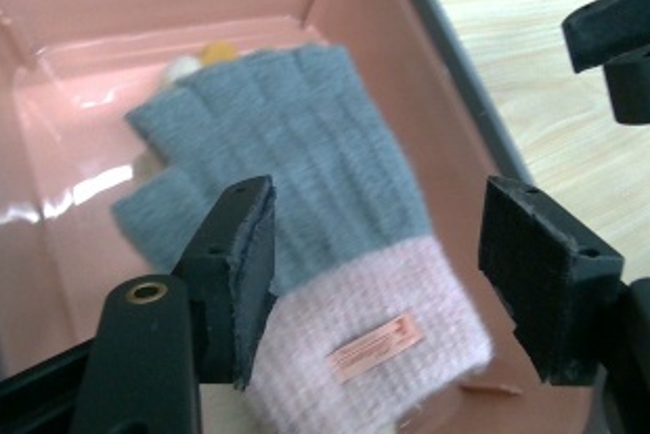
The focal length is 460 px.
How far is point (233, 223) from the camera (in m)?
0.082
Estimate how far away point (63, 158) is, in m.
0.217
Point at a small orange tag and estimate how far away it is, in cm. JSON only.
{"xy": [393, 336], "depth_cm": 15.0}
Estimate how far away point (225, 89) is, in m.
0.190
